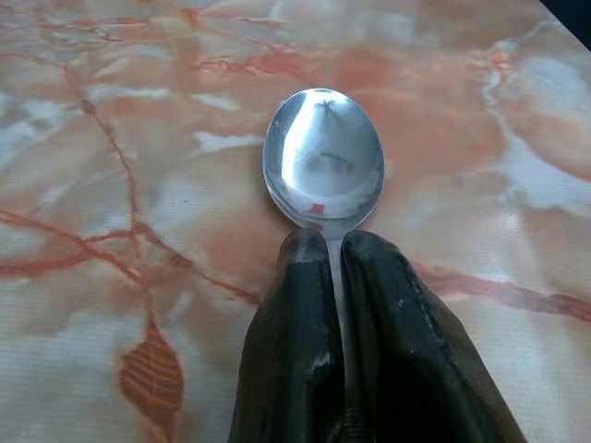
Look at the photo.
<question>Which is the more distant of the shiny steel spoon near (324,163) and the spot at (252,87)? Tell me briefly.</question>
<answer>That would be the spot at (252,87).</answer>
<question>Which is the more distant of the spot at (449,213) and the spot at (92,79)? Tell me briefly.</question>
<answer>That would be the spot at (92,79).</answer>
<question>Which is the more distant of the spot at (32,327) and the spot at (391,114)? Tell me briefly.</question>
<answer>That would be the spot at (391,114).</answer>
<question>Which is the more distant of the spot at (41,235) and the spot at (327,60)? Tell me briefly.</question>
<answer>That would be the spot at (327,60).</answer>
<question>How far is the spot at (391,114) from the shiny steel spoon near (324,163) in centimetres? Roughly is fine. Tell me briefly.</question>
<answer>The distance is about 5 cm.</answer>
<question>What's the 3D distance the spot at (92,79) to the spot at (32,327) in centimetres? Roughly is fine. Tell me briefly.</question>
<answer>About 13 cm apart.</answer>
